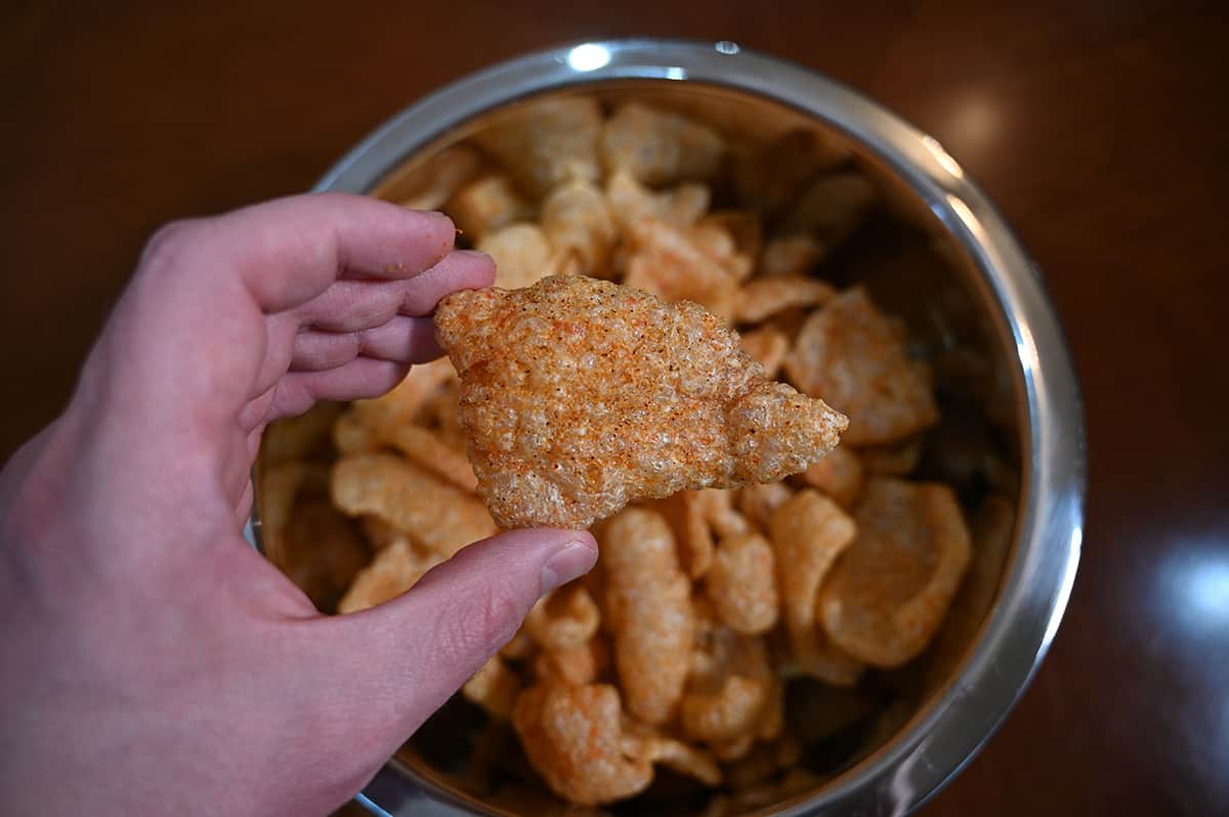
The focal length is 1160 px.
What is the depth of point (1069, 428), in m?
0.274
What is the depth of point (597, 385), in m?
0.233
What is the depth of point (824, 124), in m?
0.293
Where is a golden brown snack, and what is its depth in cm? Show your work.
Location: (612, 401)
Edges: (461, 376), (837, 435)
Span in pixels = √((837 − 461)² + (435 − 376)²) = 381 px
Physical span ≈ 7.7 cm
Distance from the camera = focal length × physical span / span in pixels = 1160 × 7.7 / 381 = 23.4 cm
